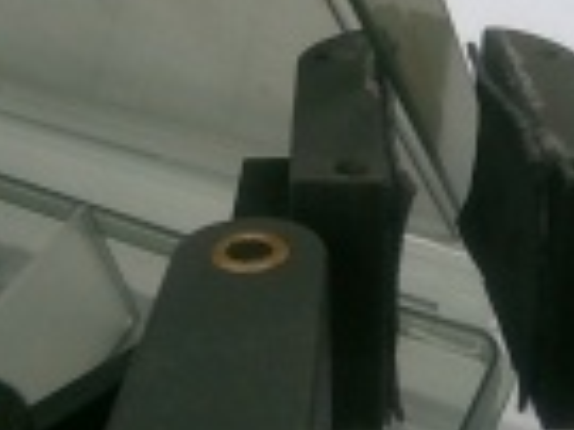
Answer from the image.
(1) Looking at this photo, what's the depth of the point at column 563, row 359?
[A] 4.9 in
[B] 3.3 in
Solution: [B] 3.3 in
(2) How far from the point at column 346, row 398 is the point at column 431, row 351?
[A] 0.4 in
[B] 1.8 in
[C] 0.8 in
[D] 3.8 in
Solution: [D] 3.8 in
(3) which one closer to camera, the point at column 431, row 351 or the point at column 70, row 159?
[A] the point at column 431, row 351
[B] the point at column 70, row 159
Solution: [A] the point at column 431, row 351
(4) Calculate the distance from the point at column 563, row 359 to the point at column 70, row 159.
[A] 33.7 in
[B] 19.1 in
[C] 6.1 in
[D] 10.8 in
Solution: [C] 6.1 in
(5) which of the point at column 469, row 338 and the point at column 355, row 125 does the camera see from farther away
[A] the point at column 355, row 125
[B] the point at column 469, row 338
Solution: [B] the point at column 469, row 338
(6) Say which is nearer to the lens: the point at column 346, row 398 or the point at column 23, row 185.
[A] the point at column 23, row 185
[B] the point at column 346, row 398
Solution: [B] the point at column 346, row 398
